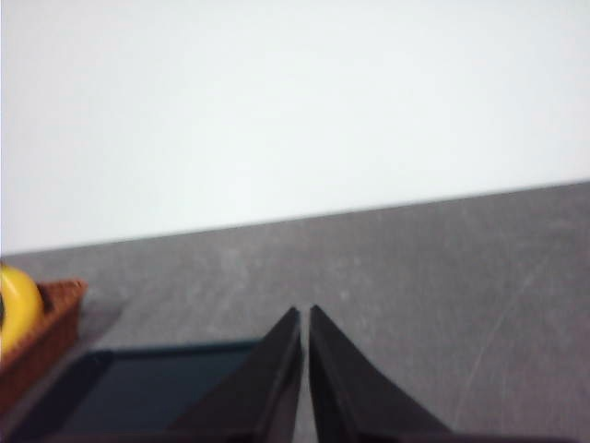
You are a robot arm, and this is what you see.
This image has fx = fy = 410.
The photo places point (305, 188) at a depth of 75.9 cm.
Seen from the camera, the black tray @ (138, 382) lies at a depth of 42.9 cm.
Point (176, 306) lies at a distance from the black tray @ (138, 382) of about 14.4 cm.
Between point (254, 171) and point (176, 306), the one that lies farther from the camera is point (254, 171).
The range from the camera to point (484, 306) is 44.8 cm.
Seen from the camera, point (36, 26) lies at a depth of 70.0 cm.
